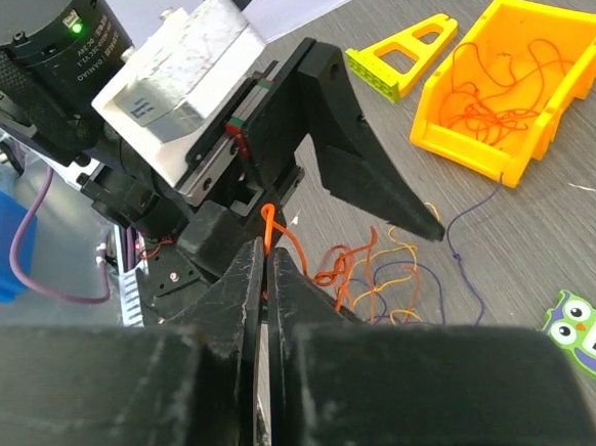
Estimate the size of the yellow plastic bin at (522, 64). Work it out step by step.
True size ≈ 18.4 cm
Opposite edges: (454, 160), (563, 9)
Size in the image = √((563 - 454)² + (160 - 9)²) = 186 px
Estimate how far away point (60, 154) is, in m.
0.27
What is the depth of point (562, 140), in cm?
45.6
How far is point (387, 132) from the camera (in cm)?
53.7
